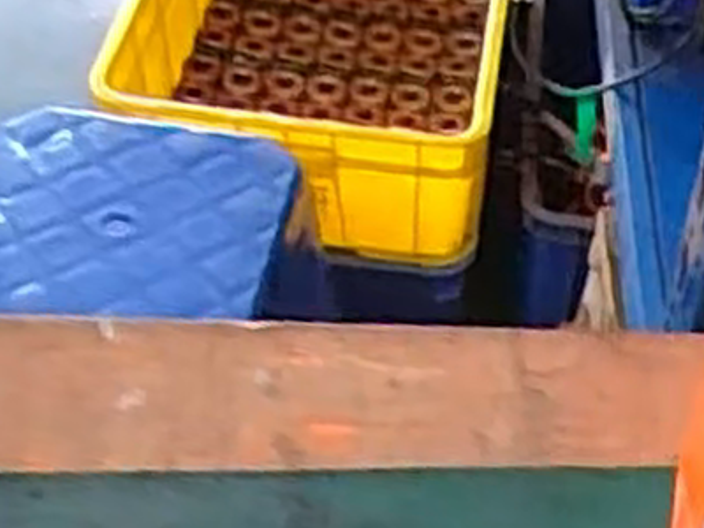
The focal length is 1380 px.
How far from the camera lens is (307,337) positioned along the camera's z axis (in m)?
0.82

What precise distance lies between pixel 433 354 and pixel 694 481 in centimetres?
16.8

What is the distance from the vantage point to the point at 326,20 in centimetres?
180.6

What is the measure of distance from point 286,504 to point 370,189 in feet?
2.56

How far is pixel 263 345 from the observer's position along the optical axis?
32.03 inches

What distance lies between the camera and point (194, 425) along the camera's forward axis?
77.6 cm

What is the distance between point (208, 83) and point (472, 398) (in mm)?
1007

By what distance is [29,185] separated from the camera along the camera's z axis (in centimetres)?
126.0

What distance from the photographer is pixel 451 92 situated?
1703 millimetres

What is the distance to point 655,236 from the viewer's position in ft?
4.19

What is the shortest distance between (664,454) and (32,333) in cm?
36.3

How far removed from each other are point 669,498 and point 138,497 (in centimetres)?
28.4

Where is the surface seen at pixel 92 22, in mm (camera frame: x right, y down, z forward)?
(-383, -360, 2143)

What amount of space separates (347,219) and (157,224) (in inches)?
12.82

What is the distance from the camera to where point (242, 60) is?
1.74 m

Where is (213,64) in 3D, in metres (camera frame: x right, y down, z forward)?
(-0.165, -0.243, 1.730)

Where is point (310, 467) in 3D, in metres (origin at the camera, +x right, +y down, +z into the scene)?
(-0.022, 0.111, 0.756)

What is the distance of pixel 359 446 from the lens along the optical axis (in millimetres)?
761
